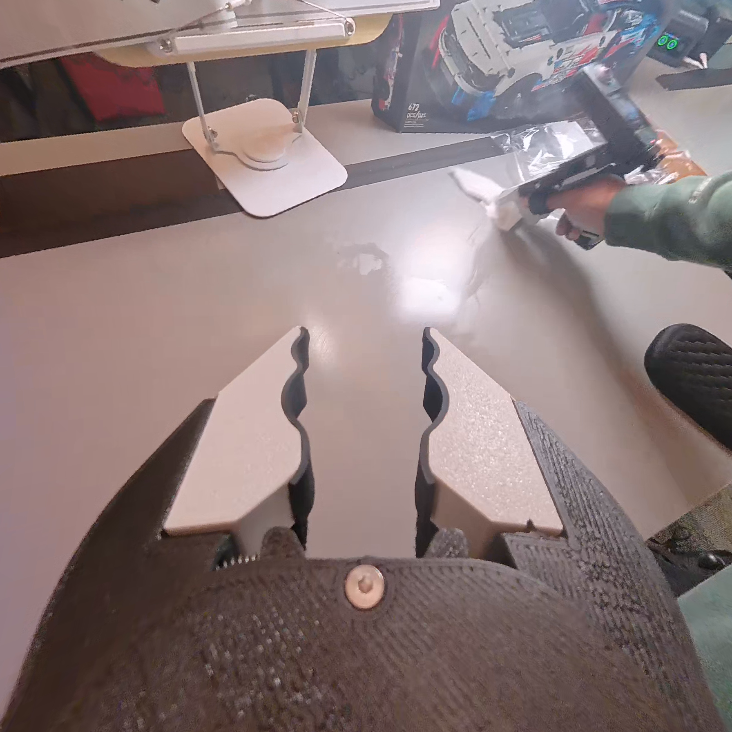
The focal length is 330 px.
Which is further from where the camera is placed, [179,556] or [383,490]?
[383,490]

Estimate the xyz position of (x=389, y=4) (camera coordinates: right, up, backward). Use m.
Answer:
(0.027, 0.407, -0.365)

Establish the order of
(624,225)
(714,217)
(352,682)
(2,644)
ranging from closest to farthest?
(352,682), (2,644), (714,217), (624,225)

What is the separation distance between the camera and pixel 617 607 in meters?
0.052

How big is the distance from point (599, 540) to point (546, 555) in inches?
0.44

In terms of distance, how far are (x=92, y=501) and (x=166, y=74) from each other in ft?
6.967

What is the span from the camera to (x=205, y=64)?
1668 millimetres

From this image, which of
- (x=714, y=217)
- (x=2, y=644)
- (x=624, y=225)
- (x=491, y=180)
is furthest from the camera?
(x=491, y=180)

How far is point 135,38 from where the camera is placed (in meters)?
0.291

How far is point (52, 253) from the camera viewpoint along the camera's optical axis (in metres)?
0.389

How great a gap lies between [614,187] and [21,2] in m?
0.583

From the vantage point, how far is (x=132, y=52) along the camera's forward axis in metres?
0.307

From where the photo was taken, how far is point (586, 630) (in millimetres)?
46

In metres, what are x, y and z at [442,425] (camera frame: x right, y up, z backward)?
(0.020, -0.015, -0.085)

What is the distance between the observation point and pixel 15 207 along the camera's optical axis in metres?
0.407

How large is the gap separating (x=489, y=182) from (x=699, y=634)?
59.3 cm

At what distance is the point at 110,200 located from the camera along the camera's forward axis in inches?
16.89

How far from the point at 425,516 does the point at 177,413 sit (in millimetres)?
271

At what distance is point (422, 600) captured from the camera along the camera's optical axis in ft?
0.161

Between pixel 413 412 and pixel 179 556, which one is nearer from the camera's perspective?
pixel 179 556

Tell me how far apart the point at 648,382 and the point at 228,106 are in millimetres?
1997

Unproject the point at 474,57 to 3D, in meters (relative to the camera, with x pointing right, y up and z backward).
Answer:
(0.157, 0.447, -0.471)
